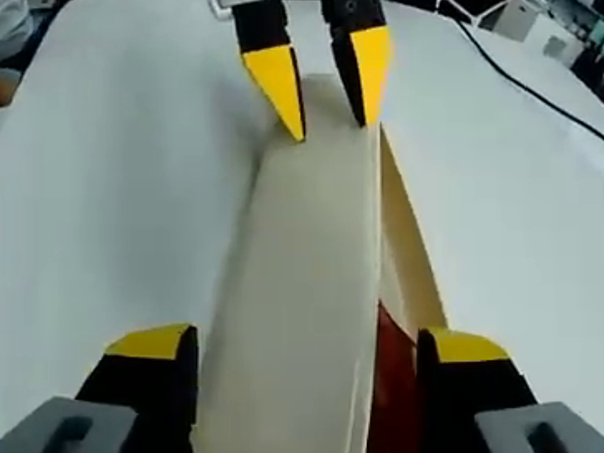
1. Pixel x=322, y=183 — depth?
About 153 mm.
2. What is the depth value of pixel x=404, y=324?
About 154 mm.
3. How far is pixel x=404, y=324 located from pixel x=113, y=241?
About 137 mm.
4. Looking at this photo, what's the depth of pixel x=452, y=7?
About 1663 mm.
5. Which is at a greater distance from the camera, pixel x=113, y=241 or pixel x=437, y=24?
Pixel x=437, y=24.
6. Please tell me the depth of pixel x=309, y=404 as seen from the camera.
About 94 mm.
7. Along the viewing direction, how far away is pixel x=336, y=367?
About 102 mm.
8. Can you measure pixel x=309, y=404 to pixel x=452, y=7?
About 2261 mm.
